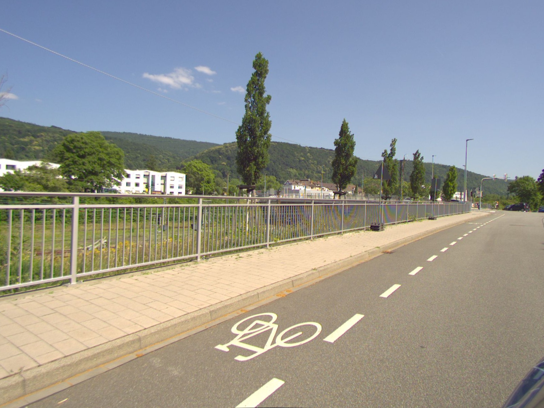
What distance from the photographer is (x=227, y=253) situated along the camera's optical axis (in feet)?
25.8

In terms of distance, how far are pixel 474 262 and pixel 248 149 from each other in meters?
6.96

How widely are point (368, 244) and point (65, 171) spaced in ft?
271

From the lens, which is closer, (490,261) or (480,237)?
(490,261)

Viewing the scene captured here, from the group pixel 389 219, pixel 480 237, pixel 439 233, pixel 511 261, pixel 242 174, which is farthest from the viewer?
pixel 389 219

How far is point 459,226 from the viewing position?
65.9 feet

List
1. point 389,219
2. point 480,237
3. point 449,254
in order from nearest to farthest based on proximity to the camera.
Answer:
point 449,254
point 480,237
point 389,219

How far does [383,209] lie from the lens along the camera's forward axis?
16932 millimetres

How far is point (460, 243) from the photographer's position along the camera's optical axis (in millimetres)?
12099

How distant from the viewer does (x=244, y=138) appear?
1100cm

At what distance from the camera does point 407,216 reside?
20713mm

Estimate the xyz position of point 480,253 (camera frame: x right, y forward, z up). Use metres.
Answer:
(5.92, 9.56, -1.36)

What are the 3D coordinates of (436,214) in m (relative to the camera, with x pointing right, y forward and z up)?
(13.36, 27.44, -0.78)

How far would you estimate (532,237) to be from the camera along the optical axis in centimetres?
1392

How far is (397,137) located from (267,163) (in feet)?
49.0

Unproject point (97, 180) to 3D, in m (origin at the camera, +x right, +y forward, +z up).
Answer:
(-40.46, 78.50, 5.23)

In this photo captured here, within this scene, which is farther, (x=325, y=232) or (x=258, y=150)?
(x=325, y=232)

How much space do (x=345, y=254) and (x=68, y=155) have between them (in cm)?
8426

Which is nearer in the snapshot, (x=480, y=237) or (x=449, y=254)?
(x=449, y=254)

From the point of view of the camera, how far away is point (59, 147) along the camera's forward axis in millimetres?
77273

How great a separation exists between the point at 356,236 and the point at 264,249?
184 inches

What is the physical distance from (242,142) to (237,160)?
1.98 ft

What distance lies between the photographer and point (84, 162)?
253 ft
